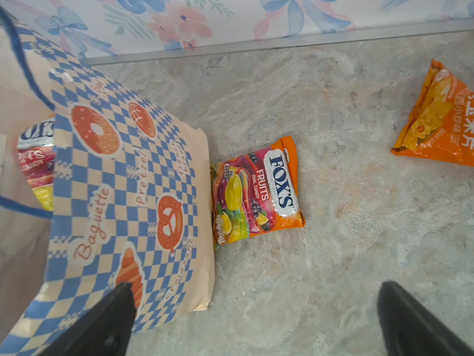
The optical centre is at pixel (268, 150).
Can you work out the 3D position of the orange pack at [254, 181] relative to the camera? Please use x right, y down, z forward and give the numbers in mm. (4, 37, 373)
